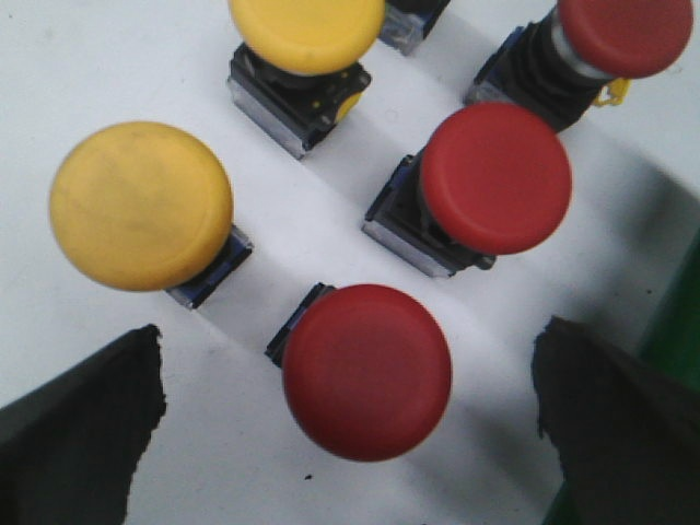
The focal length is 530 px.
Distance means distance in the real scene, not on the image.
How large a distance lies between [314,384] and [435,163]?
0.06 meters

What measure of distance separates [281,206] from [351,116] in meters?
0.04

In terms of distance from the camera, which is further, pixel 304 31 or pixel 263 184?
pixel 263 184

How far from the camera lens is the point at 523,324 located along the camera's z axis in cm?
20.3

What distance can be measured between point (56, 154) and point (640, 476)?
19.0cm

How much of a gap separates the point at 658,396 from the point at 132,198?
103 mm

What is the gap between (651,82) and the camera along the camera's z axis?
0.23 m

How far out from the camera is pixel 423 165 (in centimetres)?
13.2

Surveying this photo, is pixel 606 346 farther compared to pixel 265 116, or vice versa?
pixel 265 116

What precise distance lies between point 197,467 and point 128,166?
11.0 centimetres

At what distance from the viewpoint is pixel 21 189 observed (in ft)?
0.60

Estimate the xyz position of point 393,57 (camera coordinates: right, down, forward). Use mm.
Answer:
(17, -71, 211)

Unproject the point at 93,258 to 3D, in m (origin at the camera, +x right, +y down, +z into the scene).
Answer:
(-0.054, 0.004, 0.113)

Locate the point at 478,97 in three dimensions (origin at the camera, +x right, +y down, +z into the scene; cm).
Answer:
(4.8, -5.2, 20.1)

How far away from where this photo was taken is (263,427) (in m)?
0.18

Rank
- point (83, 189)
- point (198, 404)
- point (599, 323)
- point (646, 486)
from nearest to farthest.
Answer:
point (646, 486)
point (83, 189)
point (198, 404)
point (599, 323)

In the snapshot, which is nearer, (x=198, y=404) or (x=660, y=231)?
(x=198, y=404)

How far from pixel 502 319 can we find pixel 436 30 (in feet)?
0.38

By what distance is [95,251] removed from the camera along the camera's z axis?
11.3 cm

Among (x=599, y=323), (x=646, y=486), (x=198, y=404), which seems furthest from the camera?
(x=599, y=323)

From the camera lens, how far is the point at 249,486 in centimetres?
18.0

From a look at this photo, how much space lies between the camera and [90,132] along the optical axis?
189 millimetres

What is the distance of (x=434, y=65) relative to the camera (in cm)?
21.3
